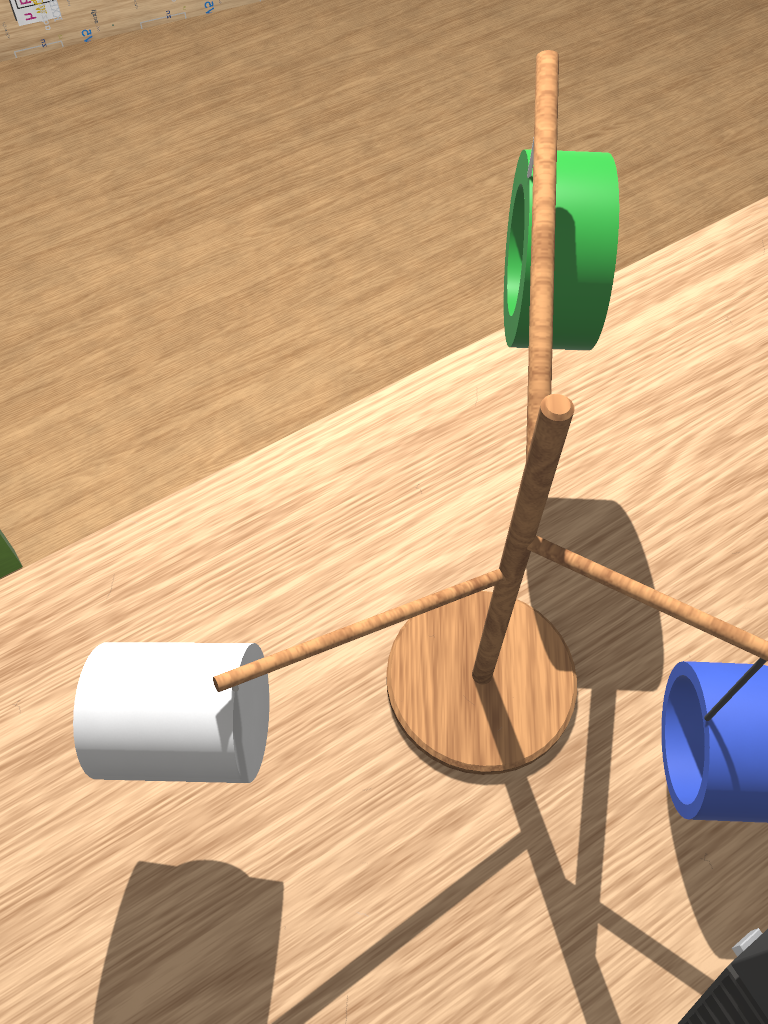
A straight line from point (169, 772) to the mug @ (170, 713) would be 3.4 cm long.
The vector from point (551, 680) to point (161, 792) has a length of 27.7 cm.
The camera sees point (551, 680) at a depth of 65.7 cm.
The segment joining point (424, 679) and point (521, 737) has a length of 7.7 cm.
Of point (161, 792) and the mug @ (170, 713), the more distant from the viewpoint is point (161, 792).
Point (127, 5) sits 223.0 cm from the camera.
